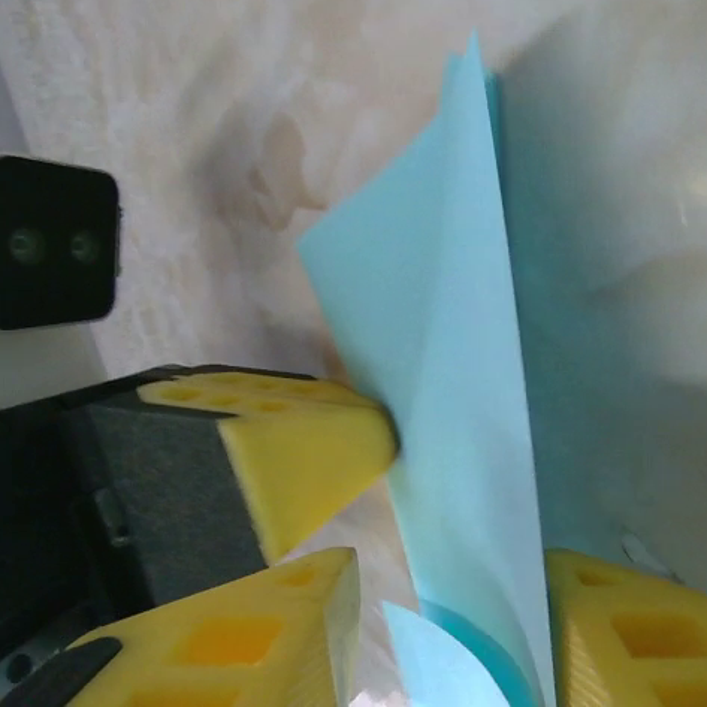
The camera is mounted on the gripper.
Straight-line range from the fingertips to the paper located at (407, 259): 0.06 metres.
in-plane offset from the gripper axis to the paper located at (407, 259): Left 0.01 metres, up 0.04 metres.
